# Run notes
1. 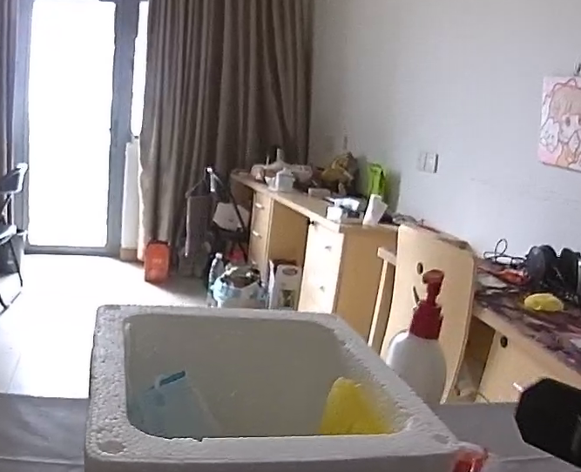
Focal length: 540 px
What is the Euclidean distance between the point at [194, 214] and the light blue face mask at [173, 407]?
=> About 3.11 m
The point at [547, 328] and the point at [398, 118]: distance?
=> About 1.81 m
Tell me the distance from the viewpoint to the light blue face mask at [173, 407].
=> About 0.30 m
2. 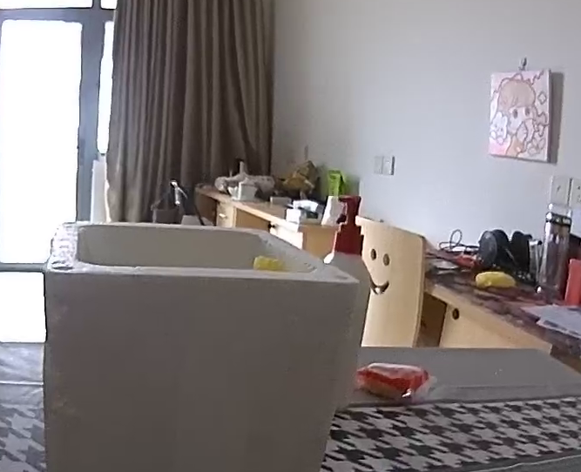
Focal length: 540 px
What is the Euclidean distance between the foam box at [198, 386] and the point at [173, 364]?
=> About 0.02 m
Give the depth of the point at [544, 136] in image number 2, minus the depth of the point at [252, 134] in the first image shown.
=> -2.27 m
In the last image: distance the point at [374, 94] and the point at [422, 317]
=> About 1.61 m
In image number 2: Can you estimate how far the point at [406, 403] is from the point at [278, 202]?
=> About 2.48 m
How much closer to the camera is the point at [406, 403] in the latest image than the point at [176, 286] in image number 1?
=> 2.80 m
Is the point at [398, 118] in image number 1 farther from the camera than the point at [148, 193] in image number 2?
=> No
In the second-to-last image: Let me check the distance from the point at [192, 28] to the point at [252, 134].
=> About 0.88 m
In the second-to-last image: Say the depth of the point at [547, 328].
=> About 1.08 m
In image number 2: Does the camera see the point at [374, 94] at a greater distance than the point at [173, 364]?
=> Yes
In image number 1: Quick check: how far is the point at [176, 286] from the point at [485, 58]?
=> About 2.29 m
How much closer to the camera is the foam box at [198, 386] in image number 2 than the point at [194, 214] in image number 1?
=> 3.08 m
